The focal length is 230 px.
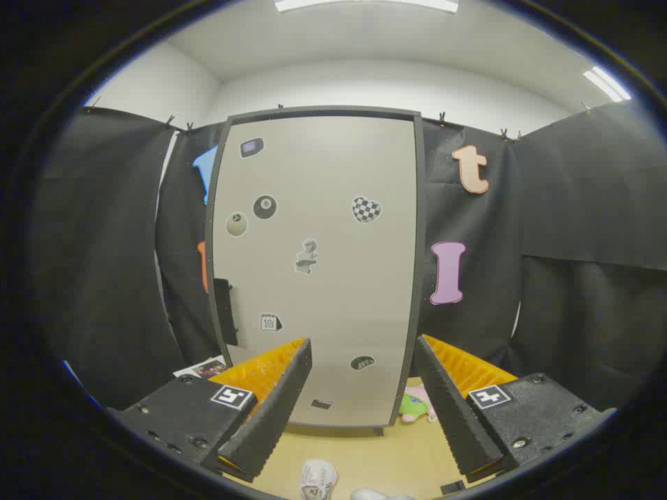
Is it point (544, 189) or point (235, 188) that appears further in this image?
point (544, 189)

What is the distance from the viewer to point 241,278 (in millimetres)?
377

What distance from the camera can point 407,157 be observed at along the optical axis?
0.347 meters

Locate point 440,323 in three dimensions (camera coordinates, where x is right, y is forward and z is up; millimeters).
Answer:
(523, 986, -422)

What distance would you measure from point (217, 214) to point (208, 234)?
4.5cm

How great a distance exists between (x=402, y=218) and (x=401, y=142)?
0.520 ft

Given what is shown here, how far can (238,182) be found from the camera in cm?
37.0

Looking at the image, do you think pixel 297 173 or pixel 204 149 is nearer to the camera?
pixel 297 173

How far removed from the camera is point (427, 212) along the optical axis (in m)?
0.934

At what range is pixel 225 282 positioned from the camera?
0.377 m

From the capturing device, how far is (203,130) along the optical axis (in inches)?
37.30

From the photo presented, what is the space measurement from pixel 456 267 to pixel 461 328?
1.277 ft

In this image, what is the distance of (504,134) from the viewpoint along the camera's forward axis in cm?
83.8

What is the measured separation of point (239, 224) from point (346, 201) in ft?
0.621

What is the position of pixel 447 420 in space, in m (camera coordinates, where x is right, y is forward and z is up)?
(0.047, 0.062, -0.085)

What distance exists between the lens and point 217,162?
371mm

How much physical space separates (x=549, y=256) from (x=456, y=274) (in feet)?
1.715

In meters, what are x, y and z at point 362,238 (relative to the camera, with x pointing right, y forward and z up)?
(0.045, 0.360, 0.021)

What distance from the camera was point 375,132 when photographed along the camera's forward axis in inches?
13.70

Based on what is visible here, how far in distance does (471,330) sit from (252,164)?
1.256 meters

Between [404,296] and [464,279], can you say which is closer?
[404,296]
